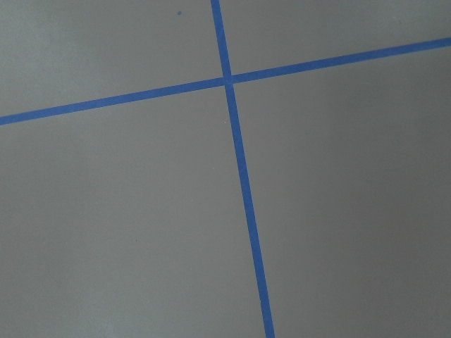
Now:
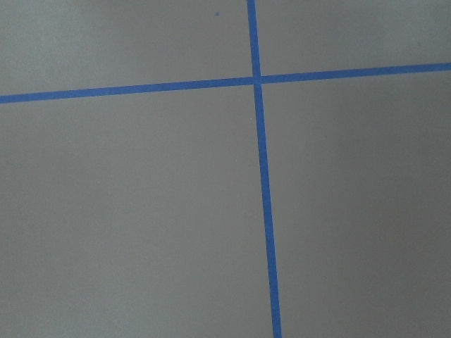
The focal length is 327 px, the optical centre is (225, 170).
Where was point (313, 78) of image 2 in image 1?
[287, 72]
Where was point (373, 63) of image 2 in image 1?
[351, 50]
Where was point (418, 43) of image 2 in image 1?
[400, 22]
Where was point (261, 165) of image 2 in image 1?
[240, 170]
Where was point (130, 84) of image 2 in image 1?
[95, 97]
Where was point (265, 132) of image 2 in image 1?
[241, 135]
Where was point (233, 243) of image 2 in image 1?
[218, 254]
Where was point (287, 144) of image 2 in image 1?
[265, 145]
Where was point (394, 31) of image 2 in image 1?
[372, 11]
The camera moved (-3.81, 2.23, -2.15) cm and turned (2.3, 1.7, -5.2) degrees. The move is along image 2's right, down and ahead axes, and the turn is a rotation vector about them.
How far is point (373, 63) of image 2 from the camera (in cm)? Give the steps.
In image 1: (351, 50)
Lens distortion: small
Without the rotation = (351, 50) rotated by (-2.3, -1.7, 5.2) degrees = (348, 77)
Shift in x = 348 - 373 = -25 px
Pixels from centre = 348 - 225 = 123 px
Depth = (focal length * move right - pixels from centre * move ahead) / shift = (327 * (-3.81) - 123 * (-2.15)) / (-25) = (-1245.87 - (-264.45)) / (-25) = -981.42 / (-25) = 39.3 cm
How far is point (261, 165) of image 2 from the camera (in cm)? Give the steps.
In image 1: (240, 170)
Lens distortion: small
Without the rotation = (240, 170) rotated by (-2.3, -1.7, 5.2) degrees = (230, 184)
Shift in x = 230 - 261 = -31 px
Pixels from centre = 230 - 225 = 5 px
Depth = (focal length * move right - pixels from centre * move ahead) / shift = (327 * (-3.81) - 5 * (-2.15)) / (-31) = (-1245.87 - (-10.75)) / (-31) = -1235.12 / (-31) = 39.8 cm
